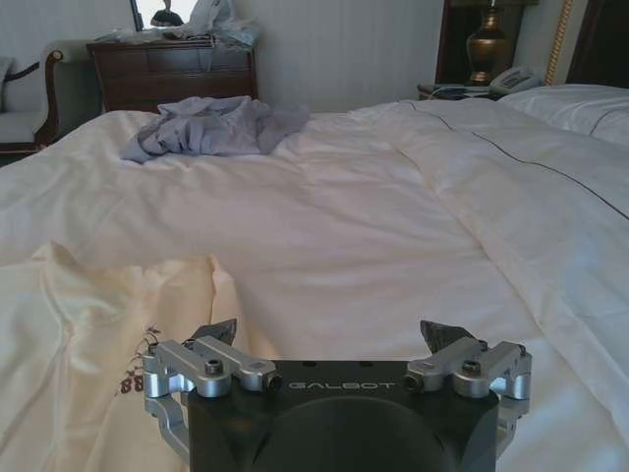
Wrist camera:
The surface at (527, 434) lies at roughly 31.1 cm from the camera.
Comparing the surface at (360, 211) with the small grey-blue garment at (211, 125), the object at greater depth is the small grey-blue garment at (211, 125).
Between the surface at (422, 102) and the surface at (391, 57), the more distant from the lens is the surface at (391, 57).
Measured from the camera, the farther of the surface at (586, 167) and the surface at (280, 62) is the surface at (280, 62).
The surface at (525, 209) sits 55.9 cm from the camera.
